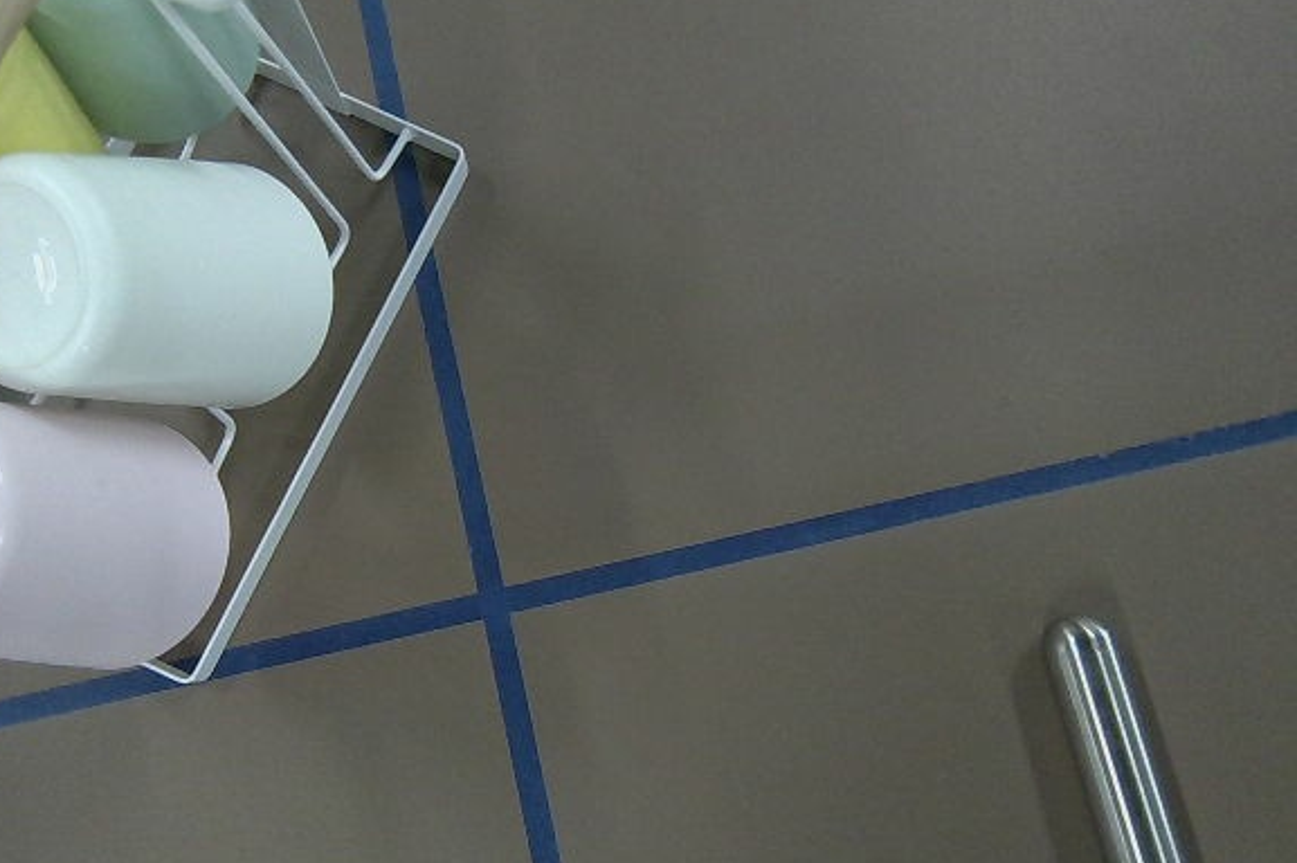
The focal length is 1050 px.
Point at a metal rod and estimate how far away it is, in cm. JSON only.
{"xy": [1129, 792], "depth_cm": 35.3}
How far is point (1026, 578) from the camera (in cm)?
38.2
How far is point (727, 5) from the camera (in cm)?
42.3
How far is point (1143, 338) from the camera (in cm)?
39.5
